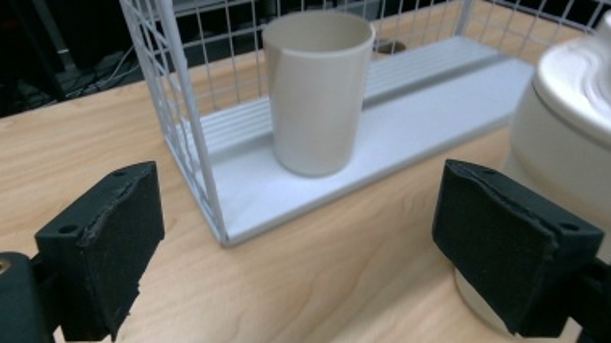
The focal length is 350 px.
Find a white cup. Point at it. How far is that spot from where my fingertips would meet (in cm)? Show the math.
Where the fingertips would meet: at (307, 194), depth ≈ 11.2 cm
White cup: at (316, 41), depth ≈ 25.5 cm
Forward = object depth - fingertip depth = 25.5 - 11.2 = 14.3 cm
Right of the fingertips ≈ 2.0 cm
Down from the fingertips ≈ -11.0 cm
Distance = sqrt(forward^2 + right^2 + down^2) = sqrt(14.3^2 + 2.0^2 + (-11.0)^2) = 18.2 cm
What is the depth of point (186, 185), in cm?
30.0
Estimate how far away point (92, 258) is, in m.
0.067
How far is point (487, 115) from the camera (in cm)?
33.9
